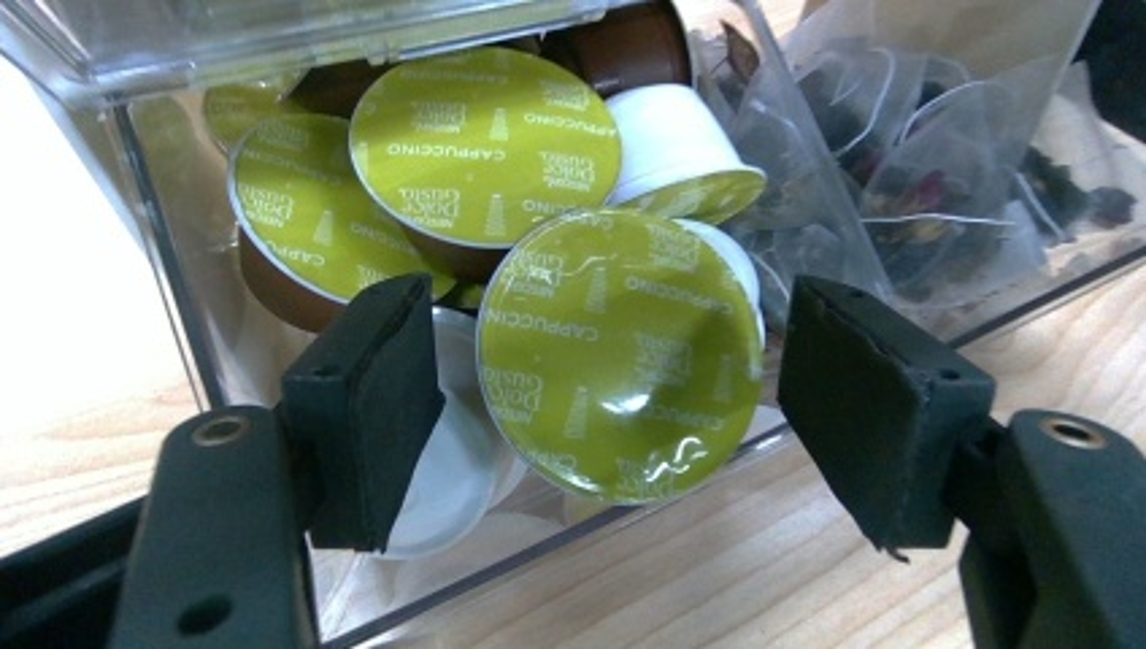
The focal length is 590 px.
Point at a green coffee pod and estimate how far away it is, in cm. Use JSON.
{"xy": [614, 355], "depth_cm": 10.2}
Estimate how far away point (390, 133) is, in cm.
11.1
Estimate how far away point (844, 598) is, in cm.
16.7
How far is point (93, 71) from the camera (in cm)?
8.3
